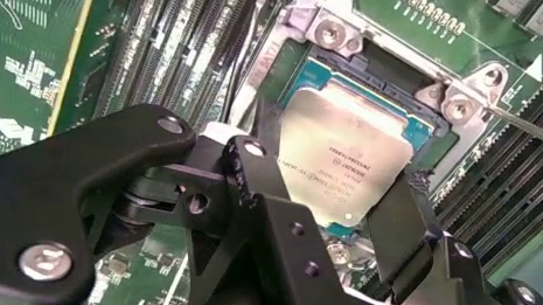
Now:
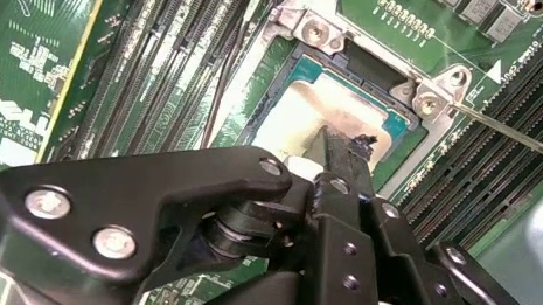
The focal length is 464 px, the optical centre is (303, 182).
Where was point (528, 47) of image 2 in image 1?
out of view
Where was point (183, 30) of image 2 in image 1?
[185, 37]
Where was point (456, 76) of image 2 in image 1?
[490, 75]
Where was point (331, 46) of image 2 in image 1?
[347, 47]
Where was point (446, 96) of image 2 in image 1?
[479, 98]
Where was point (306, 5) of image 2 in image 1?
[318, 3]
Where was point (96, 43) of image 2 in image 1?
[88, 58]
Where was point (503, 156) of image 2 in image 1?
out of view
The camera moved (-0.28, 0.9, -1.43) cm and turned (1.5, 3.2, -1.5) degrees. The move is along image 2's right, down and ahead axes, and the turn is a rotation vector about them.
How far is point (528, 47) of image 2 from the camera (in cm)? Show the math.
Match in image 1: out of view, so can't triangulate
Estimated depth ≈ 15.5 cm
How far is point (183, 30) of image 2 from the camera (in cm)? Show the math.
Match in image 1: (185, 37)
Lens distortion: small
Corrected for the turn = (185, 37) rotated by (-1.5, -3.2, 1.5) degrees = (162, 45)
Disparity in x = 162 - 183 = -21 px
Pixels from centre = 162 - 303 = -141 px
Depth = (focal length · move right - pixels from centre · move ahead) / disparity = (464 · (-0.28) - (-141) · (-1.43)) / (-21) = (-129.92 - 201.63) / (-21) = -331.55 / (-21) = 15.8 cm
